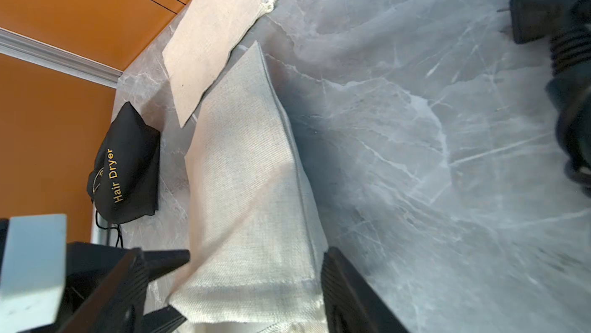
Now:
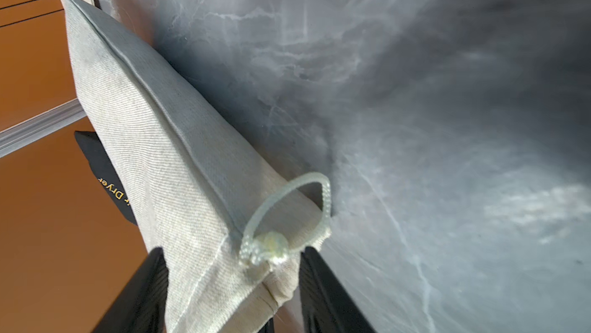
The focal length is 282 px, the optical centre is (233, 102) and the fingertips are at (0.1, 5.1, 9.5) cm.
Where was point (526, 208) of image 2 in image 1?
out of view
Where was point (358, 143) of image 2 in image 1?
[425, 283]
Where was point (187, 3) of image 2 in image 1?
[339, 118]
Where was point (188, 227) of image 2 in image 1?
[279, 247]
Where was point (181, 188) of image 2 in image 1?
[289, 223]
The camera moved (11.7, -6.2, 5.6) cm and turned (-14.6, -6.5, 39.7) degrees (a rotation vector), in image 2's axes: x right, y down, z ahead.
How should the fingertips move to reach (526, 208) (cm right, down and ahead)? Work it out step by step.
In image 1: out of view, so can't triangulate
Estimated depth ~ 8.0 cm
Right of the camera ~ 8.4 cm
Down from the camera ~ 2.8 cm
Offset = (right, down, depth) - fingertips = (8.4, 2.8, 8.0) - (0.1, 5.1, 9.5) = (8.3, -2.3, -1.5) cm
Is that point where the fingertips would close? no
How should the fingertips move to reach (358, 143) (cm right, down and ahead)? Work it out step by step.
In image 1: (425, 283)
Lens distortion: small
With the camera's turn undone = (425, 283) rotated by (14.6, 6.5, -39.7) degrees = (513, 39)
Parallax in x = 513 - 358 = 155 px
Pixels from centre = 513 - 233 = 280 px
Depth = (focal length * move right - pixels from centre * move ahead) / parallax = (282 * 11.7 - 280 * 5.6) / 155 = (3299.4 - 1568) / 155 = 1731.4 / 155 = 11.2 cm
Right of the camera = (x - centre x) * depth / focal length = (358 - 233) * 11.2 / 282 = 5.0 cm
Down from the camera = (y - centre y) * depth / focal length = (143 - 102) * 11.2 / 282 = 1.6 cm
Offset = (right, down, depth) - fingertips = (5.0, 1.6, 11.2) - (0.1, 5.1, 9.5) = (4.9, -3.5, 1.7) cm
Is that point where the fingertips would close? no
